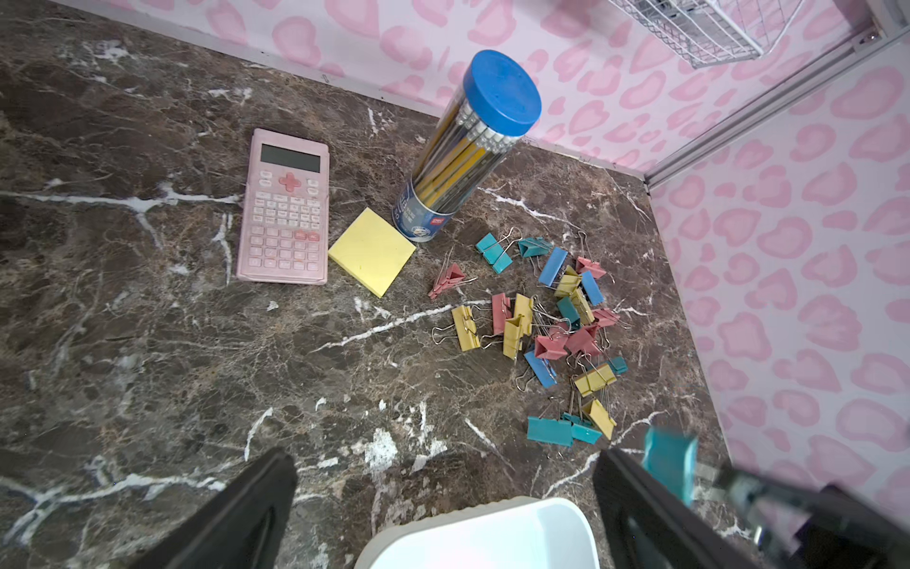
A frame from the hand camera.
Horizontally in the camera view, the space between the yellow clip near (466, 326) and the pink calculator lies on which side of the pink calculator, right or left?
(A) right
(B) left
(A) right
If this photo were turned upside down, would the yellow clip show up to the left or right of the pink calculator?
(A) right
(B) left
(B) left
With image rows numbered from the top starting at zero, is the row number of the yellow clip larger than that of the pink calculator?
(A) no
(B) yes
(B) yes
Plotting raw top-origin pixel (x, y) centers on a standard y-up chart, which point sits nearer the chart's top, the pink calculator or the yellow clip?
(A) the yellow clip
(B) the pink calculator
(A) the yellow clip
